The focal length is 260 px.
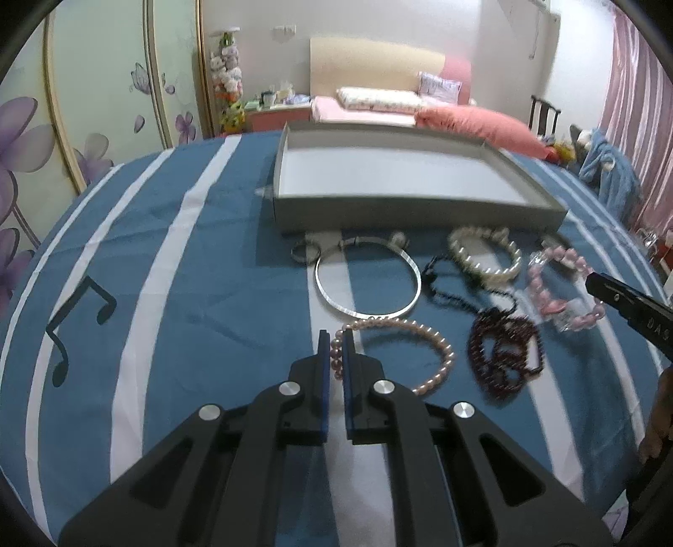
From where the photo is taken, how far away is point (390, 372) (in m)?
0.129

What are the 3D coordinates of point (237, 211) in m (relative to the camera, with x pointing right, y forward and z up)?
(-0.090, 0.219, 0.057)

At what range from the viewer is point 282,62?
1.510 m

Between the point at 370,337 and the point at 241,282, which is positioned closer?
the point at 370,337

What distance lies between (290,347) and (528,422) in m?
0.151

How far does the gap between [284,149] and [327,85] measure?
195.7 cm

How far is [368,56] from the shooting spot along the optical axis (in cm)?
151.4

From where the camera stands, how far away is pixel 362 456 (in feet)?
0.325

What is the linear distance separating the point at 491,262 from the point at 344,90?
6.503ft

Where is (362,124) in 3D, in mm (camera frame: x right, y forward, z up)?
(37, 316, 208)

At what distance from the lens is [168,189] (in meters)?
0.253

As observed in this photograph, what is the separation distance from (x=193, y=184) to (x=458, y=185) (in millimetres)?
312

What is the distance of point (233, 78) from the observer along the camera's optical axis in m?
1.404

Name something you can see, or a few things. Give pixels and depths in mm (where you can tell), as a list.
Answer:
- grey box [404,206]: 186 mm
- pink pearl bracelet [404,354]
- blue cloth [219,295]: 157 mm

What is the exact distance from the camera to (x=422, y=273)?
0.173 metres

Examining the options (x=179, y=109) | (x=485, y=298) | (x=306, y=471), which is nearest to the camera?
(x=306, y=471)

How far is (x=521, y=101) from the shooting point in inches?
71.64

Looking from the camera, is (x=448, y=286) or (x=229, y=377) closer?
(x=229, y=377)
